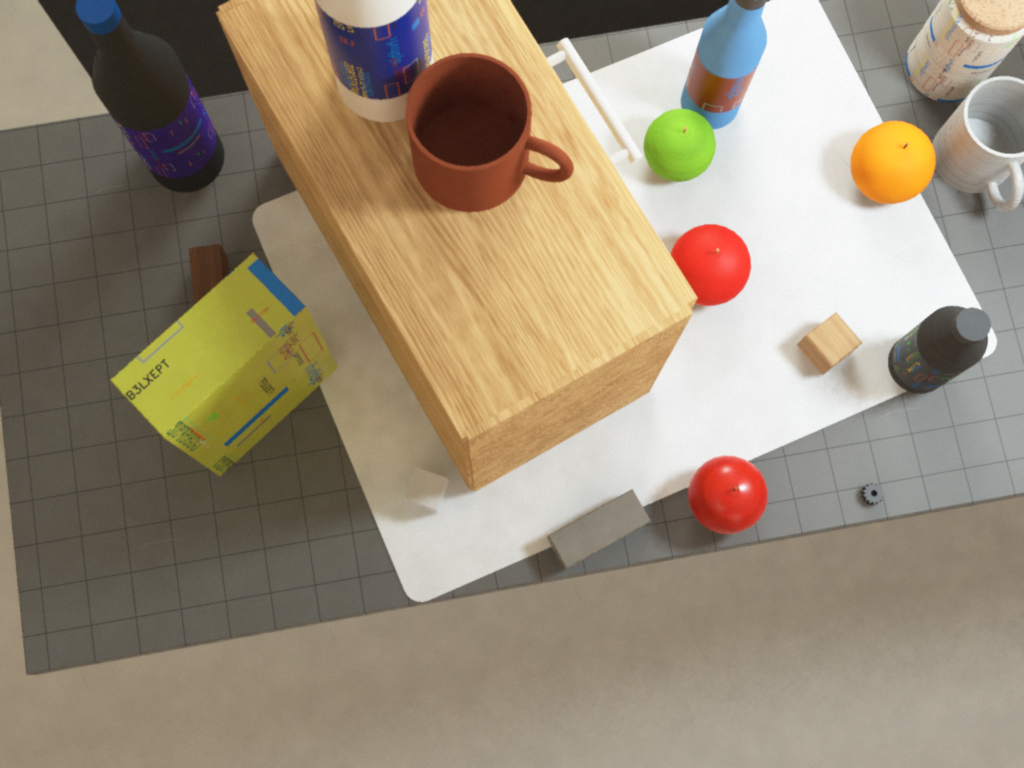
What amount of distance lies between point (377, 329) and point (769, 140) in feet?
1.435

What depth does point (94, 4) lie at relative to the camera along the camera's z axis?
996mm

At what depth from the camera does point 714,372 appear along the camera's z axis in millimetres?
1248

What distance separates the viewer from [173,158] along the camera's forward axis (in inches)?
47.20

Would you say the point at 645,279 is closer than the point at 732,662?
Yes

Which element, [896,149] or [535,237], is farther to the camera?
[896,149]

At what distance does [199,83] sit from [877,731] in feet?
4.658

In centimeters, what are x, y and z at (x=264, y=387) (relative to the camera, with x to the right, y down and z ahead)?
(-21.3, 0.3, 111.2)

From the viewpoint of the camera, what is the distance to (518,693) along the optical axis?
1961 millimetres

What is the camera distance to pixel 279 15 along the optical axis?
1.011m

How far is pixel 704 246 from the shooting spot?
1.201m

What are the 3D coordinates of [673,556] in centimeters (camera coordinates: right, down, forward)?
(15.1, 16.2, 121.1)

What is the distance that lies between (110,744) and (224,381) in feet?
3.706

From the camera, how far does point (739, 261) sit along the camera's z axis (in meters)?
1.203

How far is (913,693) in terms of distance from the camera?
1968mm

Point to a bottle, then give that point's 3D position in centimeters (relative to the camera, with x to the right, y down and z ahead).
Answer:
(152, 100), at (-30.5, -24.0, 109.4)

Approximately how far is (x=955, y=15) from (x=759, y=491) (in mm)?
473

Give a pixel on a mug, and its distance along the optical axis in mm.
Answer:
(995, 131), 1302 mm

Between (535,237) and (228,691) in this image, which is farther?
(228,691)
